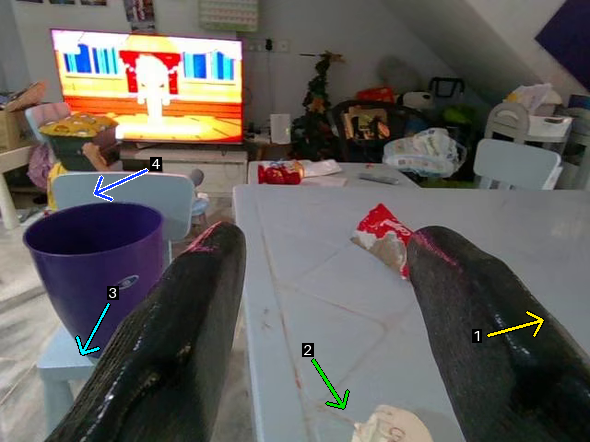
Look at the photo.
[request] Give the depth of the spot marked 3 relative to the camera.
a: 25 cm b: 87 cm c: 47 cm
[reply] b: 87 cm
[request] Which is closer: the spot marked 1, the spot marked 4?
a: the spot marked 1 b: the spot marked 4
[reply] a: the spot marked 1
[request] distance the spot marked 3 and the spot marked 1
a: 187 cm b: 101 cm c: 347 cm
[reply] b: 101 cm
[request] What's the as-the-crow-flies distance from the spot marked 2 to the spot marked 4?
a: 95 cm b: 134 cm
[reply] a: 95 cm
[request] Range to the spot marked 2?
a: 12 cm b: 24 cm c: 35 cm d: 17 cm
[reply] b: 24 cm
